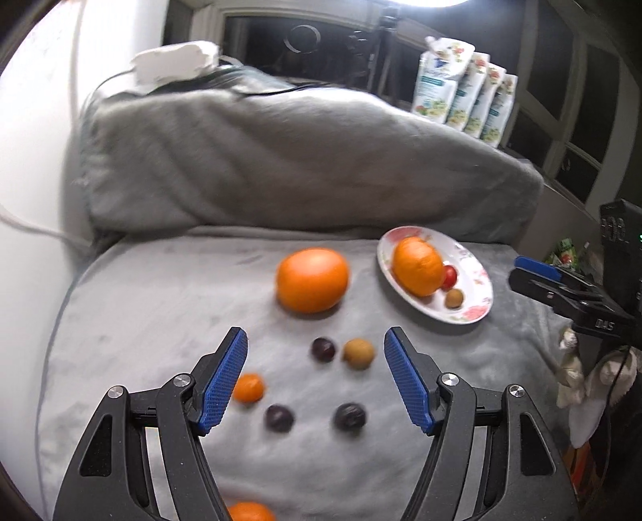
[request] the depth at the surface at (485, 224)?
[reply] About 39.9 centimetres
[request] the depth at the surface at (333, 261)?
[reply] About 23.9 centimetres
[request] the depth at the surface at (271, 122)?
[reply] About 22.6 centimetres
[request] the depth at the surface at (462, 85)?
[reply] About 36.7 centimetres
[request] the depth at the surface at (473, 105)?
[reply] About 38.2 centimetres
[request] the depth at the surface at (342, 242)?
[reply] About 35.3 centimetres
